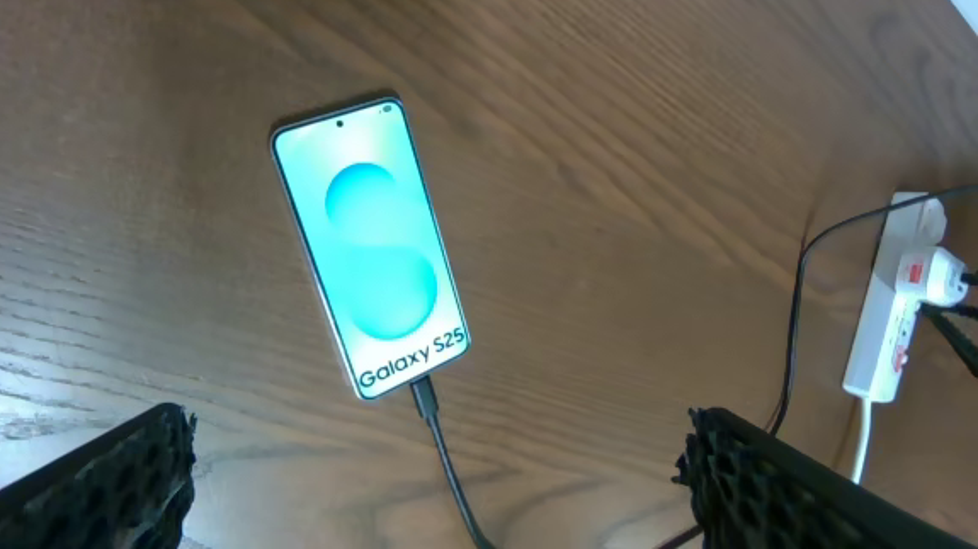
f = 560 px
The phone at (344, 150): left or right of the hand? Left
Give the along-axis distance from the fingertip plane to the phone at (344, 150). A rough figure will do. Roughly 0.19 meters
